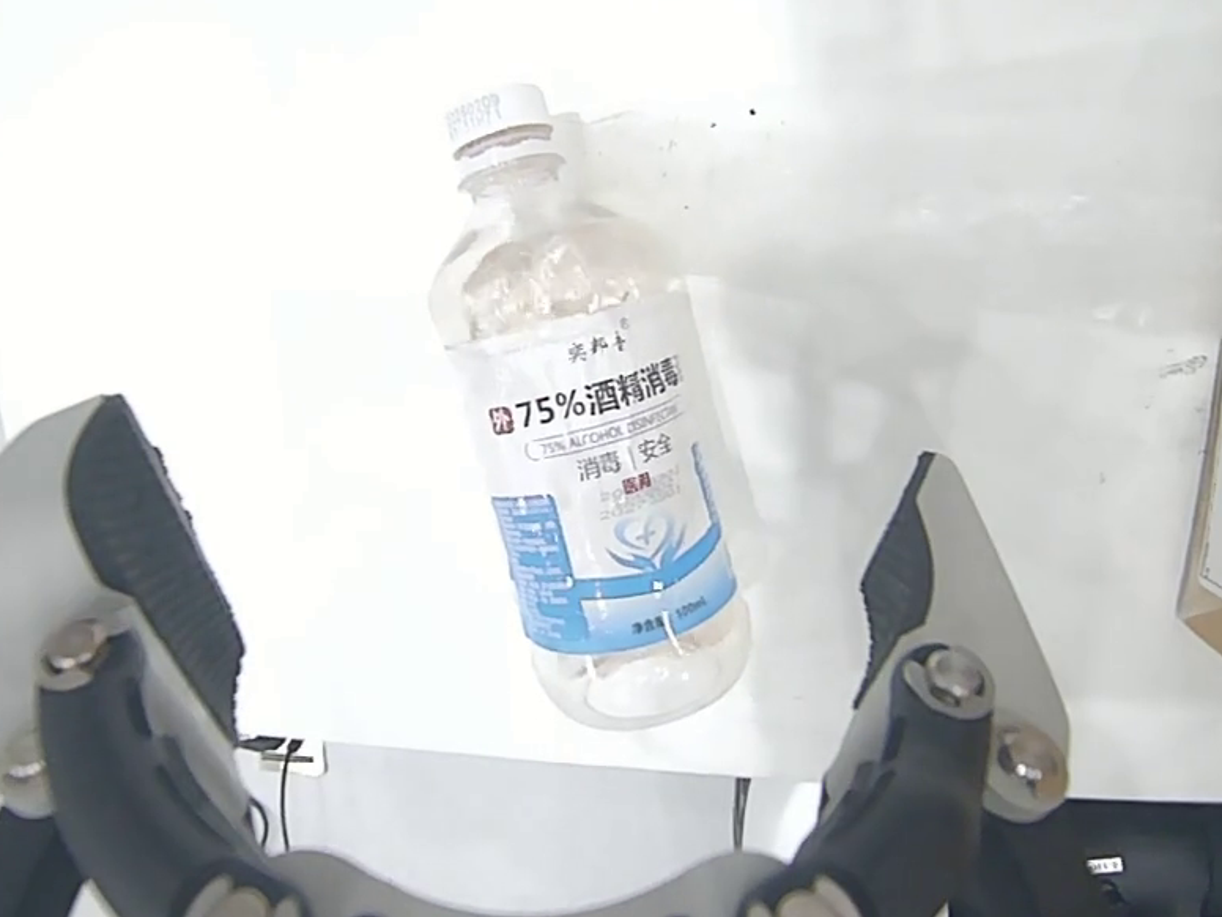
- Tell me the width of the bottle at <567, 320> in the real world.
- 6.4 centimeters.
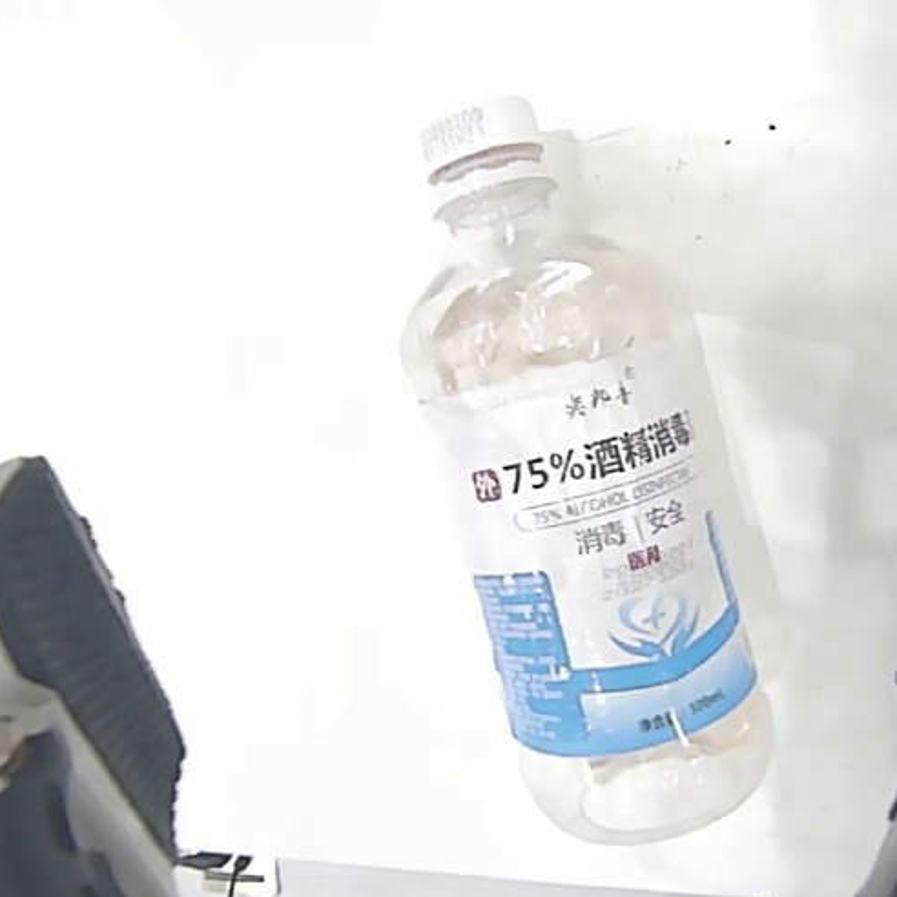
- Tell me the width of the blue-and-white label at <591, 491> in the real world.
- 5.7 centimeters.
